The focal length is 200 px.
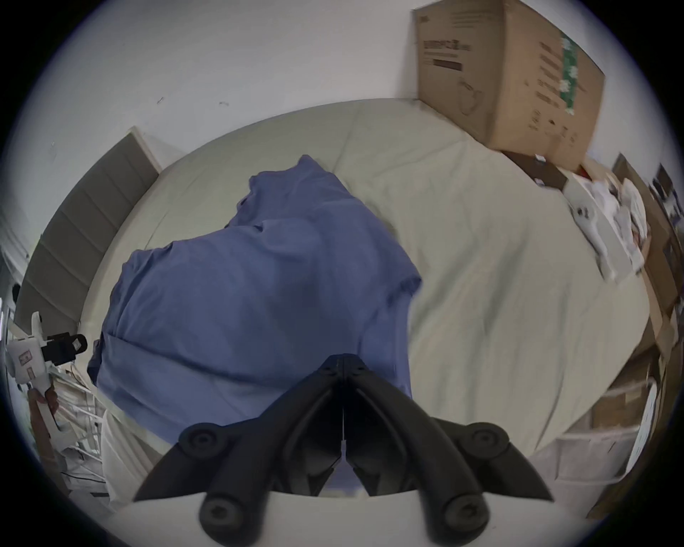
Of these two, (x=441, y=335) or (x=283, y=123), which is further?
(x=283, y=123)

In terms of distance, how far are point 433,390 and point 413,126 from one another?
0.618m

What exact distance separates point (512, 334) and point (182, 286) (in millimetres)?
429

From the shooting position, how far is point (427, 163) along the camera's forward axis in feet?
1.102

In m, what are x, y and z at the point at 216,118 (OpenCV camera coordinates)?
(-0.628, -0.779, 0.679)

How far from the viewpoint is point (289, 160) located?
1.342 feet

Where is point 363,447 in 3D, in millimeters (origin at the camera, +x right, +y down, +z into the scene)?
(10, 79, 70)

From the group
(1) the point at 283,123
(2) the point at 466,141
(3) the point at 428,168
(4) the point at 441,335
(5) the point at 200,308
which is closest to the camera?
(4) the point at 441,335

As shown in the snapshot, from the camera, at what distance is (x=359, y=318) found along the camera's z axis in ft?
0.602

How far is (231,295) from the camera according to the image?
0.220 metres

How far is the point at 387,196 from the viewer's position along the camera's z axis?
295mm

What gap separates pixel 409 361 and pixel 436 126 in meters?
0.631

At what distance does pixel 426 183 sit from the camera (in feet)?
0.999

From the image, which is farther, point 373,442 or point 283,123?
point 283,123

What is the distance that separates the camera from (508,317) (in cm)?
17.9

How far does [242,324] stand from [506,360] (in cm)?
29.4

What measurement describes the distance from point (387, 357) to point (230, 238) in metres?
0.247

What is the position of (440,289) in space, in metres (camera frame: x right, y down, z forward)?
(0.111, 0.017, 0.210)

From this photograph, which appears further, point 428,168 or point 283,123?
point 283,123

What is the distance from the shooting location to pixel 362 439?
71mm

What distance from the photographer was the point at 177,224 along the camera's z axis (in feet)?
1.204

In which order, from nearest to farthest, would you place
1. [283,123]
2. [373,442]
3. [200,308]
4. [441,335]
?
[373,442] → [441,335] → [200,308] → [283,123]

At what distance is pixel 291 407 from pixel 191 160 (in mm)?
1044
